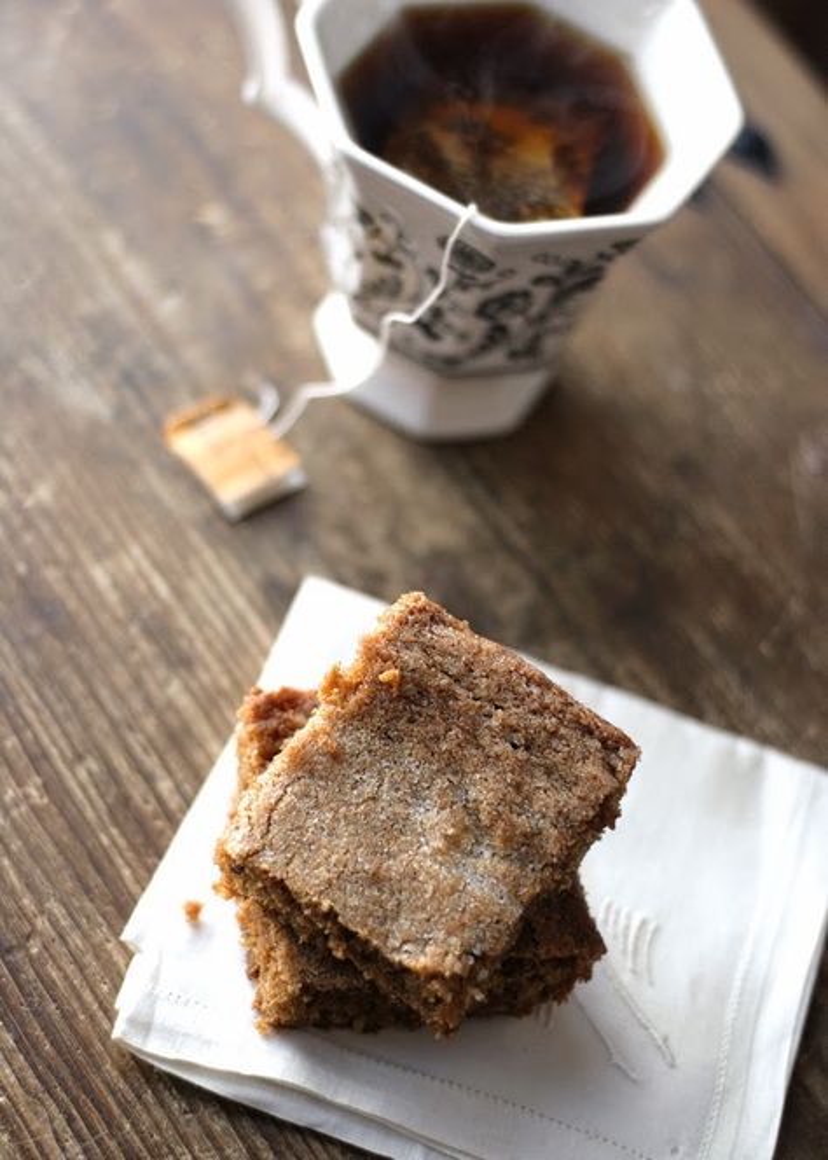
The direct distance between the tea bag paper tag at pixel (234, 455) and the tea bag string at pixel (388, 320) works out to 0.05 metres.
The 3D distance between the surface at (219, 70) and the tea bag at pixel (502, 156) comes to 0.11 metres.
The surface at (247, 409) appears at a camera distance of 0.46 metres.
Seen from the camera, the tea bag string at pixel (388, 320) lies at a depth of 0.43 metres.
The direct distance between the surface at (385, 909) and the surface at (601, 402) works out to 0.17 metres.
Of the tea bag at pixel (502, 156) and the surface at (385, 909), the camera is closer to the surface at (385, 909).
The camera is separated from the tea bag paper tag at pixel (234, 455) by 0.45 metres.
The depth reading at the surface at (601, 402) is 0.48 metres.
